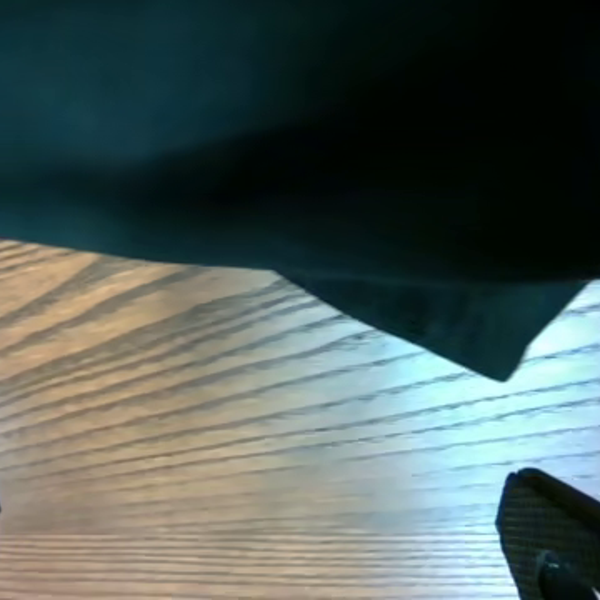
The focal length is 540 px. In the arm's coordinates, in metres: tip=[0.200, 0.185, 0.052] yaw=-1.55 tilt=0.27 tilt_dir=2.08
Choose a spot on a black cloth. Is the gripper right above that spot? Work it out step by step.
Black cloth: pixel (445, 155)
Where the gripper would land: (303, 307)
Error right in the picture ≈ 0.028 m
Error up in the picture ≈ 0.045 m
Picture right, in the arm's axes = (cos(yaw), sin(yaw)) = (cos(-1.55), sin(-1.55)) = (0.021, -1.000)
Picture up, in the arm's axes = (-sin(yaw), cos(yaw)) = (1.000, 0.021)
Move = error right × picture right + error up × picture up = 0.028 × (0.021, -1.000) + 0.045 × (1.000, 0.021) = (0.046, -0.027) m
New position = tip + move = (0.200, 0.185) + (0.046, -0.027) = (0.246, 0.158) m
Distance to move = √(0.046² + (-0.027)²) = 0.053 m
Lined up (within 0.02 m)? 0.053 ≥ 0.02, so no
